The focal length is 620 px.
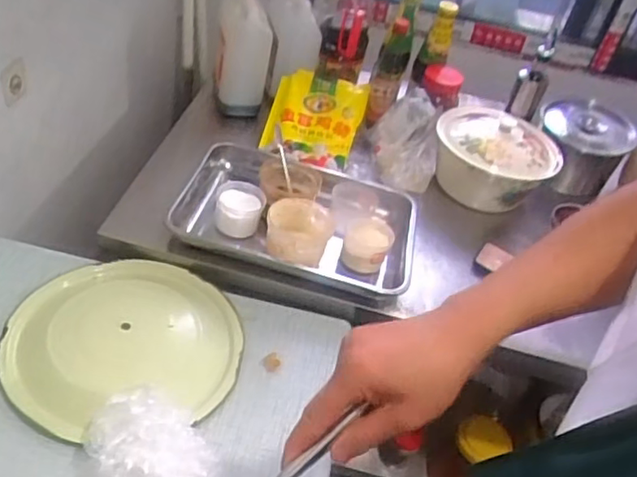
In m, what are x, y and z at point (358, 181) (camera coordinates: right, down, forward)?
(0.070, -0.100, 1.092)

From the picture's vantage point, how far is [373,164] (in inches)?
46.48

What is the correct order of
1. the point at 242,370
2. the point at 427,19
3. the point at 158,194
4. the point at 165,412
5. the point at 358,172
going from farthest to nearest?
the point at 427,19 > the point at 358,172 > the point at 158,194 > the point at 242,370 > the point at 165,412

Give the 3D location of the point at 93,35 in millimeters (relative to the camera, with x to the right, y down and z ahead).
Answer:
(-442, -401, 1215)

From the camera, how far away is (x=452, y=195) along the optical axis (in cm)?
116.1

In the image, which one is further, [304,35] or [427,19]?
[427,19]

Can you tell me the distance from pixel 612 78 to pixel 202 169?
1006mm

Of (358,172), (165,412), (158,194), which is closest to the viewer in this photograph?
(165,412)

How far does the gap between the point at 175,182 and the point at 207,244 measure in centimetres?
17.0

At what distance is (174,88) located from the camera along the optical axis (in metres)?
1.531

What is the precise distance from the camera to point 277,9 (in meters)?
1.162

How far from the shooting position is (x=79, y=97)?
1223mm

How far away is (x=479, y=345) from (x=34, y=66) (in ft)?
3.230

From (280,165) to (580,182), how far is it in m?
0.636

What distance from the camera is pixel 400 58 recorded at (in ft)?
4.092

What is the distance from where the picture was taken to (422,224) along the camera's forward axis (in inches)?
42.55

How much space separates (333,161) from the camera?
1.124 metres

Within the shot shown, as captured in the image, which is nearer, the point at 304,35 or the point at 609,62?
the point at 304,35

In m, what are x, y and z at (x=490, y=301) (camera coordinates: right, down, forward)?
(0.120, 0.044, 0.441)

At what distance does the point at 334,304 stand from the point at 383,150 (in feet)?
1.291

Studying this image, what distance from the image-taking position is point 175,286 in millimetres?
910

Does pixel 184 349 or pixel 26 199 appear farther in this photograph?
pixel 26 199

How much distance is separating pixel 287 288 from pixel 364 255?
0.431ft
